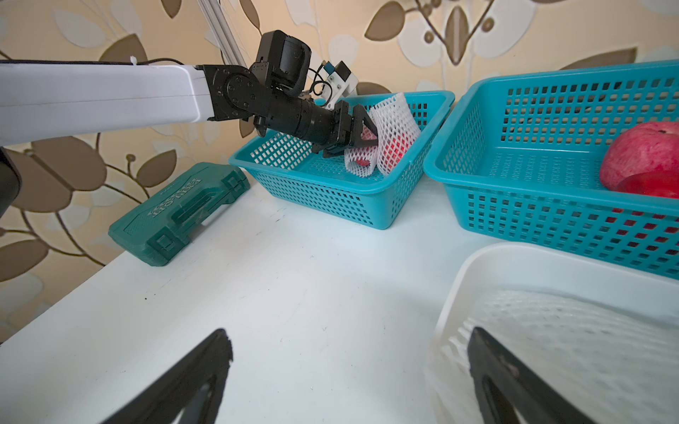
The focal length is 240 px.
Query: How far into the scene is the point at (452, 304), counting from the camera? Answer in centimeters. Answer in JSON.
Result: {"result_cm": 19.4}
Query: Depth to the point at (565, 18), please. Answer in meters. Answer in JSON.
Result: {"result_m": 0.312}
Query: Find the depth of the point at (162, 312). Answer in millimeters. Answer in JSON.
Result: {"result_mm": 361}
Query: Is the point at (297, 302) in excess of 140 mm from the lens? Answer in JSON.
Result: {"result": true}
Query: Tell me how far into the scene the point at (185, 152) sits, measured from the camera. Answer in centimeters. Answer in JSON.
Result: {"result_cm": 65.3}
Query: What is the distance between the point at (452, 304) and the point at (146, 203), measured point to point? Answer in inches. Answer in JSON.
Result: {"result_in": 25.4}
